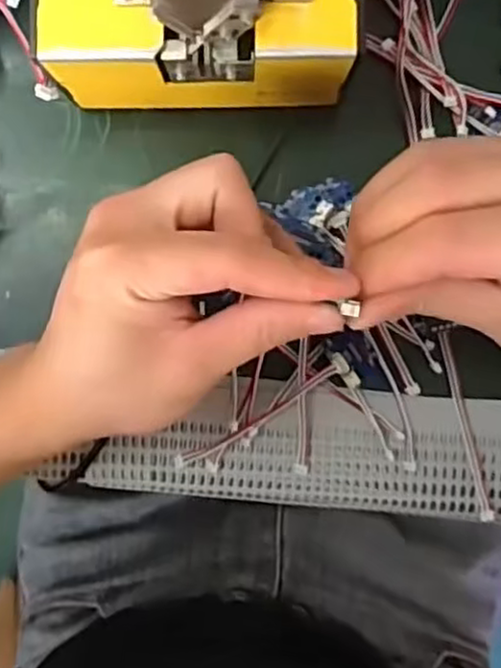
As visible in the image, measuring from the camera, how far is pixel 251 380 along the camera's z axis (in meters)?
0.332

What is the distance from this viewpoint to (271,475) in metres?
0.340

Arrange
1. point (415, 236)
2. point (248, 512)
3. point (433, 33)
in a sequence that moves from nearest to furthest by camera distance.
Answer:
point (415, 236) → point (433, 33) → point (248, 512)

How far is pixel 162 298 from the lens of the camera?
9.04 inches

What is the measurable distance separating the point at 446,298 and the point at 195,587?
31.8 centimetres

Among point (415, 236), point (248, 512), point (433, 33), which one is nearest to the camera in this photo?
point (415, 236)

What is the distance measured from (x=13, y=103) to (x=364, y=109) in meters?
0.170

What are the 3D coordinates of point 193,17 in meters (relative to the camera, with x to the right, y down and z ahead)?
(-0.021, -0.117, 0.255)

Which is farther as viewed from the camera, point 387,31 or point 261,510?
point 261,510

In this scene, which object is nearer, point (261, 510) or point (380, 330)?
point (380, 330)

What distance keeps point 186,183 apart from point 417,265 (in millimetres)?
78

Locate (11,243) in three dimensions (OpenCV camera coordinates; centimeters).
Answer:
(-11.7, -4.4, 34.2)

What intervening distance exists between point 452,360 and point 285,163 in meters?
0.121

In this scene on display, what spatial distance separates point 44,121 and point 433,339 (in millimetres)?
212

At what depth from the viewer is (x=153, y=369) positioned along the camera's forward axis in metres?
0.242

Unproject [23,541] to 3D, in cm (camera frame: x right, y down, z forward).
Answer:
(-17.0, 15.4, 54.5)

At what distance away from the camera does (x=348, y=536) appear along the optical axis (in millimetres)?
486

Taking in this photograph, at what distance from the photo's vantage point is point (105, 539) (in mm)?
495

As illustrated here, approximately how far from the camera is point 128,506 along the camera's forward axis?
1.610 ft

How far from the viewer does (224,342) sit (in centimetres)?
24.3

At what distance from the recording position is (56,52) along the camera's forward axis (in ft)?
0.855

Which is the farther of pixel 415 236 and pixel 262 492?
pixel 262 492

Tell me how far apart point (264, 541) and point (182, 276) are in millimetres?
292
